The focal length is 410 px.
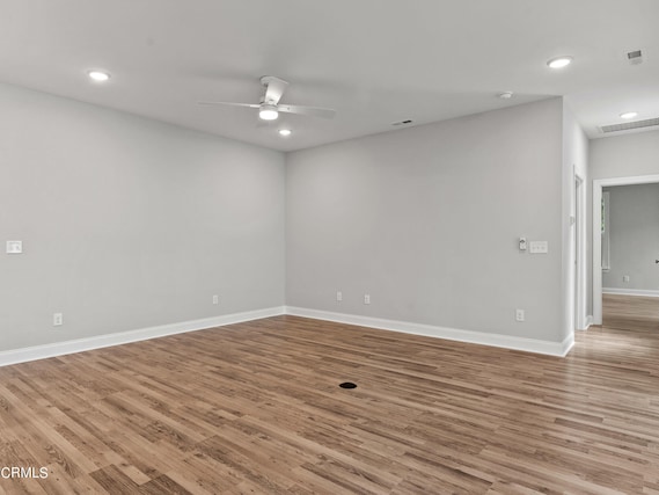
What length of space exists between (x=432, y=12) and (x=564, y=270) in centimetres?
319

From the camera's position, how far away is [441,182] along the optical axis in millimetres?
5442

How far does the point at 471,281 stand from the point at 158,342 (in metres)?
3.91

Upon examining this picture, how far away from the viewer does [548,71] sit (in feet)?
12.5

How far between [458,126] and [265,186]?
123 inches

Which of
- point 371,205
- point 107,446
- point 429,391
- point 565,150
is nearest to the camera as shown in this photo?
point 107,446

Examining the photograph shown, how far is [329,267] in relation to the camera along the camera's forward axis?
21.6ft

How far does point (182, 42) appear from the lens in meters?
3.20

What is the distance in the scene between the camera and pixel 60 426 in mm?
2644

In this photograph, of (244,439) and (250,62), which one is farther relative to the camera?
(250,62)

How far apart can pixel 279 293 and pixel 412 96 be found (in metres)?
3.95

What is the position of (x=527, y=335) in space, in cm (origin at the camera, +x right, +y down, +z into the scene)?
(223, 99, 475)

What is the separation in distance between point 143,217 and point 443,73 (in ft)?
12.5

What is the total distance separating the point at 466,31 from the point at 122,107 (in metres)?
3.78

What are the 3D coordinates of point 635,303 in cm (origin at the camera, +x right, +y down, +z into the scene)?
(611, 111, 851)

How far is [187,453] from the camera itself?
233 centimetres

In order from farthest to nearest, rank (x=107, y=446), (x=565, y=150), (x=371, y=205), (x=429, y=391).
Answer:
(x=371, y=205) > (x=565, y=150) > (x=429, y=391) > (x=107, y=446)

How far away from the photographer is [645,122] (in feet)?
17.9

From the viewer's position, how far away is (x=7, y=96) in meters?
3.98

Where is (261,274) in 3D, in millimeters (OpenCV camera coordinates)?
(-1118, 434, 6722)

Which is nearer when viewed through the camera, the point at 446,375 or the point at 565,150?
the point at 446,375

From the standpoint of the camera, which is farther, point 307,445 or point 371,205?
point 371,205

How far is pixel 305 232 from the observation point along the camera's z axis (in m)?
6.90
